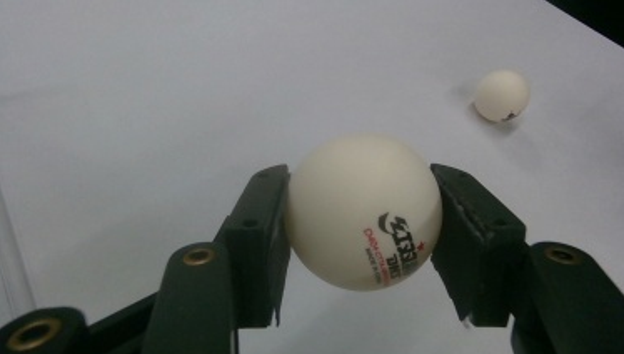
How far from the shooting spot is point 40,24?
0.835ft

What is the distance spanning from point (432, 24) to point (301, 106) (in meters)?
0.201

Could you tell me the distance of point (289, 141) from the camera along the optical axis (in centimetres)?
23.8

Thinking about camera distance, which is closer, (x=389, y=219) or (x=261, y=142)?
(x=389, y=219)

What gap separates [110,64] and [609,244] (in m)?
0.359

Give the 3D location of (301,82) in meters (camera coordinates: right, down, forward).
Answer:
(-0.008, -0.071, 0.274)

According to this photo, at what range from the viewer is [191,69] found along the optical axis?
25.9cm

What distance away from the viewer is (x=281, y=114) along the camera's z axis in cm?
25.1

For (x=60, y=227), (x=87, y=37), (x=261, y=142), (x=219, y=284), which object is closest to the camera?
(x=219, y=284)

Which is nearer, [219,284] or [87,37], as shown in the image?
[219,284]

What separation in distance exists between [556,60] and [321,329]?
1.240 feet

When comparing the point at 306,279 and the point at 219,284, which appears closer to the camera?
the point at 219,284

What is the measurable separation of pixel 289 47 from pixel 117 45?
4.96 inches

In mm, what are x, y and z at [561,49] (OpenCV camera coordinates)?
(277, -142, 389)

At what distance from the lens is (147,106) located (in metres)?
0.233

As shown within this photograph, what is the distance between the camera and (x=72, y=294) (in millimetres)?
162

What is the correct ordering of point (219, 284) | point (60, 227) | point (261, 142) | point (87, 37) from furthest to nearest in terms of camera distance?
point (87, 37), point (261, 142), point (60, 227), point (219, 284)

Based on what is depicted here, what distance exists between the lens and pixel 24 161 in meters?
0.195

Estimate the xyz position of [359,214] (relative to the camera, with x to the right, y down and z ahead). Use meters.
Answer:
(0.009, 0.007, 0.066)

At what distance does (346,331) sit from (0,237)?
0.166 m

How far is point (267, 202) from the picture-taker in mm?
83

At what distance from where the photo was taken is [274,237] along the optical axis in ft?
0.264

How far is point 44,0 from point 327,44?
215 millimetres
